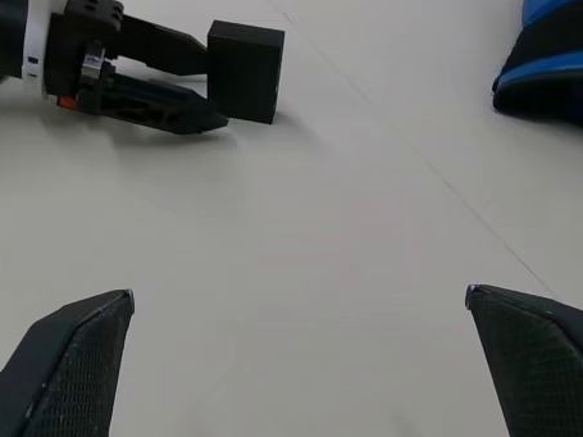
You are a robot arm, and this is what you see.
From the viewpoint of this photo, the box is 30 cm away.
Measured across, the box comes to 4 cm.
